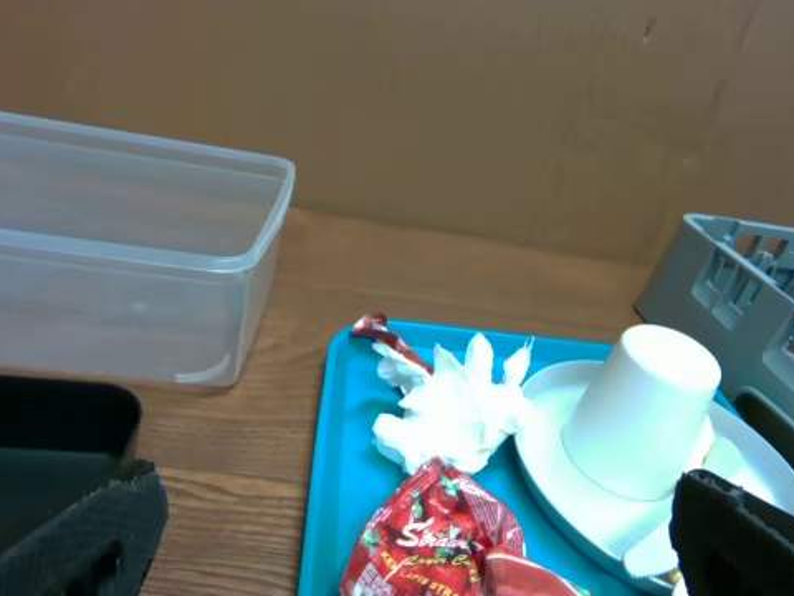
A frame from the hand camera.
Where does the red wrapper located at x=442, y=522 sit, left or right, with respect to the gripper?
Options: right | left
right
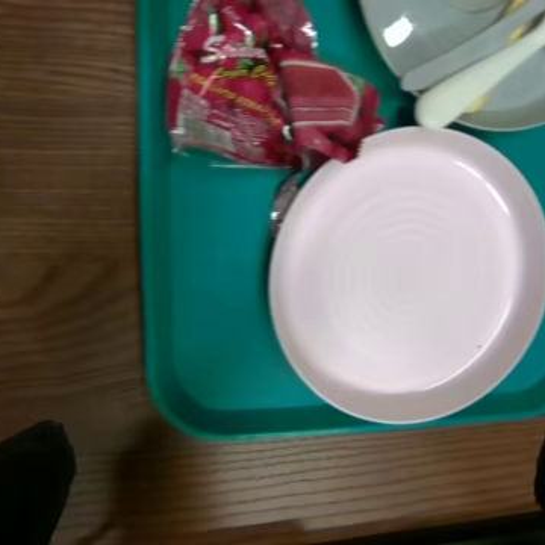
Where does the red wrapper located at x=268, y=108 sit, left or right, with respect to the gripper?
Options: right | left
left
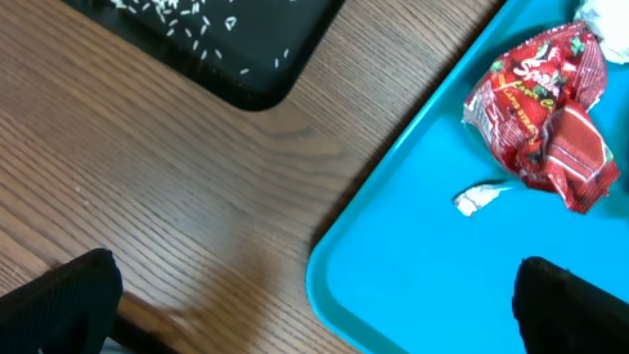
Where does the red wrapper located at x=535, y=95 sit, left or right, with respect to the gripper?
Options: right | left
right
